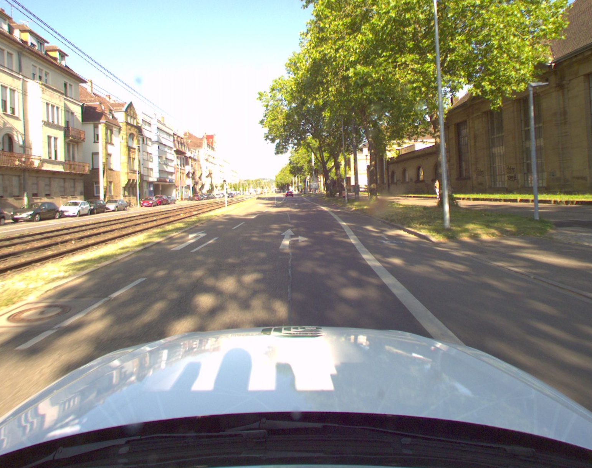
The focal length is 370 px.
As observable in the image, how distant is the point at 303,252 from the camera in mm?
9853

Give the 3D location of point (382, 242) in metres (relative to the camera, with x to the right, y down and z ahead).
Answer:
(2.62, 0.23, 11.64)

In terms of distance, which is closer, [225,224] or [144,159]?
[225,224]

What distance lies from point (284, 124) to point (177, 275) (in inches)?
1834

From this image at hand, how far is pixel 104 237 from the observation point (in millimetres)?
15442

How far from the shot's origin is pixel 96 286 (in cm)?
648

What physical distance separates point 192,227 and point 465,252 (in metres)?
11.5

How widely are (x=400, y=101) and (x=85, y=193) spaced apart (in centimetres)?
4715

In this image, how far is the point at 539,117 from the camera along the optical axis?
79.8 ft

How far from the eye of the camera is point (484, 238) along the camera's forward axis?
36.4ft

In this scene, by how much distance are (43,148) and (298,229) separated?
3203 cm

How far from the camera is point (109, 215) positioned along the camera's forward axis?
39.4 metres

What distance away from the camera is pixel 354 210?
28.2m

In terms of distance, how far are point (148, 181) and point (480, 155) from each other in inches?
2136

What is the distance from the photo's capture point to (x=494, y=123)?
29.3 m

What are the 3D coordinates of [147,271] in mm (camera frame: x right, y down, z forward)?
(-3007, 726, 7591)

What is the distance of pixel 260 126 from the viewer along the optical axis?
154 ft

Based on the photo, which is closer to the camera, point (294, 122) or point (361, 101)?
point (361, 101)

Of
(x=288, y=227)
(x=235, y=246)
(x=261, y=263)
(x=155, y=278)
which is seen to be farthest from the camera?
(x=288, y=227)

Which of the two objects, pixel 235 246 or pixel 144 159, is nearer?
pixel 235 246

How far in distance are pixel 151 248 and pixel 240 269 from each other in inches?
171

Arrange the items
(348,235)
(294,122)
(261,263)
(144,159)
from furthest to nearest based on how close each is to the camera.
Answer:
1. (144,159)
2. (294,122)
3. (348,235)
4. (261,263)

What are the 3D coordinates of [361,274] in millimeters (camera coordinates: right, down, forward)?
(1209, 731, 7194)
